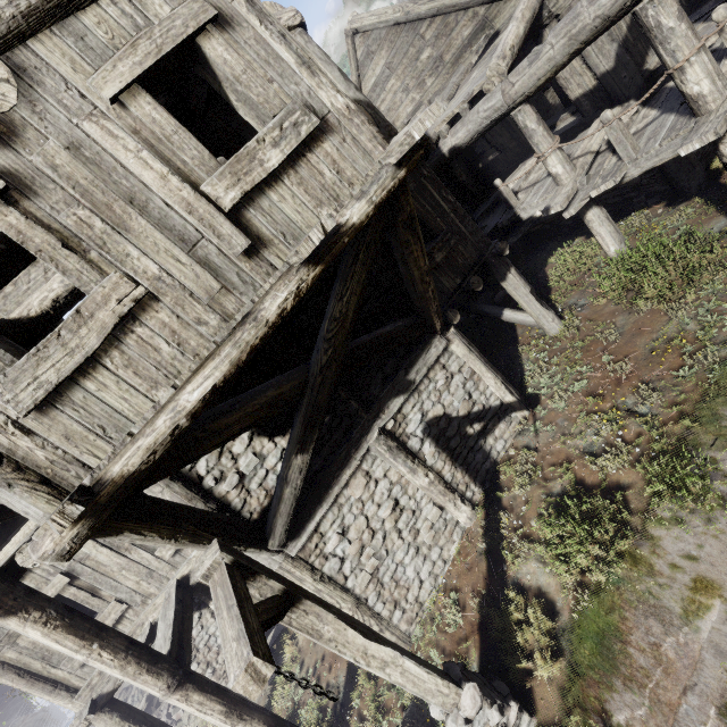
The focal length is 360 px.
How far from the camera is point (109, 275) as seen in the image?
9.99 feet

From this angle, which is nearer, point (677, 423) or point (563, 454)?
point (677, 423)

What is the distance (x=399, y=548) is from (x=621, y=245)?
7.86 metres

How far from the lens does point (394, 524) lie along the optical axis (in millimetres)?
6566

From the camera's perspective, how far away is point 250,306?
341cm

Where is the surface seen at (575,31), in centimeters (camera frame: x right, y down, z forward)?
(328, -514, 562)

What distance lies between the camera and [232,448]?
5539mm

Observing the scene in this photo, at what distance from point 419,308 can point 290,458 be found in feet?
10.4

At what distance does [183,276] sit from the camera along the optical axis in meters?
3.27

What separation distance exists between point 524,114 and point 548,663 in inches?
365

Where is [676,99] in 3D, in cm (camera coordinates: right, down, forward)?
(551, -465, 640)

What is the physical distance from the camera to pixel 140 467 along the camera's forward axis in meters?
3.10

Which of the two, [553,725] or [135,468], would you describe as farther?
[553,725]

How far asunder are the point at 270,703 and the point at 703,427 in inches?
436

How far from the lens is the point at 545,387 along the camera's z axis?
304 inches

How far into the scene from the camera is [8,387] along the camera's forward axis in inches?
109

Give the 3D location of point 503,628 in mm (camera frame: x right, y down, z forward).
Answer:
(2049, 3874, 5309)

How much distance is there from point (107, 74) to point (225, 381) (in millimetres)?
2709

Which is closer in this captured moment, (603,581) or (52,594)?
(603,581)

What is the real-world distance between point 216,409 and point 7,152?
273cm

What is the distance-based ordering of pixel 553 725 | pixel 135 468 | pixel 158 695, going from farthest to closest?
pixel 158 695 > pixel 553 725 > pixel 135 468

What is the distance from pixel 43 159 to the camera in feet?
9.52

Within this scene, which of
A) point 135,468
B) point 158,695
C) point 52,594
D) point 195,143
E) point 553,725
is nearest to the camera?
point 135,468
